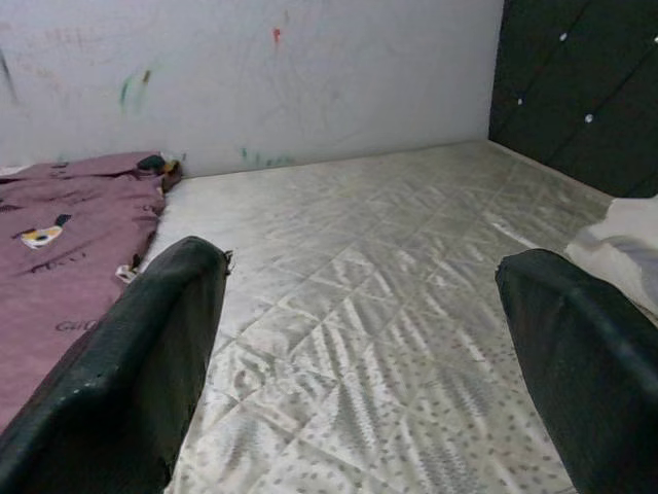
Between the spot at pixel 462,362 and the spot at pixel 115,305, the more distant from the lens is the spot at pixel 462,362.
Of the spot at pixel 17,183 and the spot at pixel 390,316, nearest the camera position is the spot at pixel 390,316.
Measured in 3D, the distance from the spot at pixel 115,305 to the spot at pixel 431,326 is 64 cm.
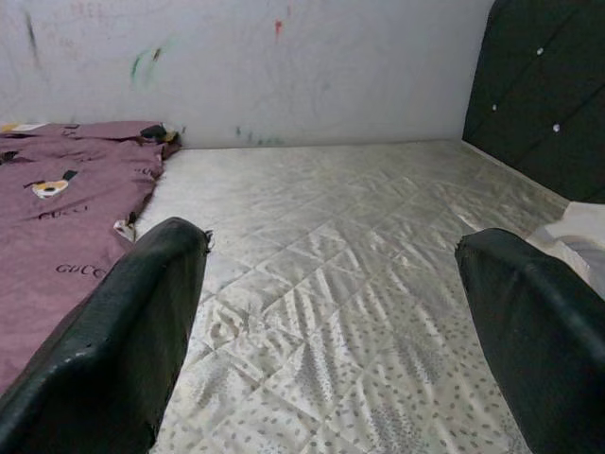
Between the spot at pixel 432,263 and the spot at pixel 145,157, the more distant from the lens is the spot at pixel 145,157.
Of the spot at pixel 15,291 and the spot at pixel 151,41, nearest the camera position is the spot at pixel 15,291.
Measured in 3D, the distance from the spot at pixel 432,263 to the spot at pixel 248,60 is 89 cm.
